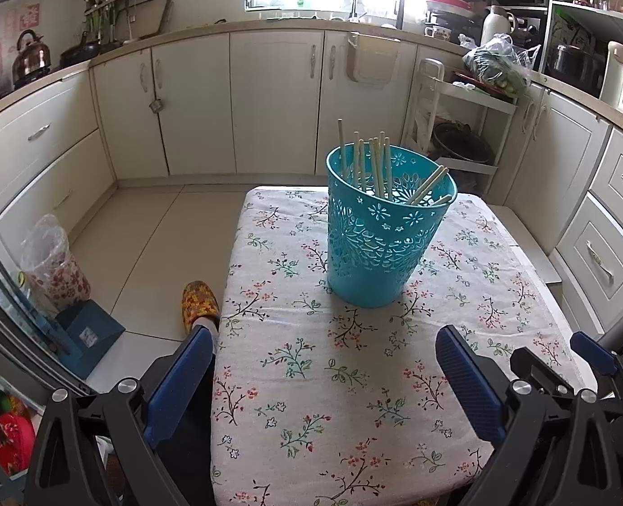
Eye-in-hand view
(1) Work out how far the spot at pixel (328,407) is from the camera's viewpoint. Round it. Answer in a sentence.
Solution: The camera sees the spot at pixel (328,407) at a depth of 9 inches.
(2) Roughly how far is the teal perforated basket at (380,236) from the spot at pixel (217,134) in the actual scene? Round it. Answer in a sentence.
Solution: The 3D distance between the teal perforated basket at (380,236) and the spot at pixel (217,134) comes to 44 inches.
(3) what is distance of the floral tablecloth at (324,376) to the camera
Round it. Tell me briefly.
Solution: The depth of the floral tablecloth at (324,376) is 10 inches.
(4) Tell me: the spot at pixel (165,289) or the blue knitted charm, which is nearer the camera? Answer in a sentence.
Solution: I can't find the blue knitted charm in this picture.
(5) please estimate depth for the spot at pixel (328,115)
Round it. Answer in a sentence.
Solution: In camera coordinates, the spot at pixel (328,115) has a depth of 42 inches.
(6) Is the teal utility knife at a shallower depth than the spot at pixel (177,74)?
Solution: The camera can't see the teal utility knife from here.
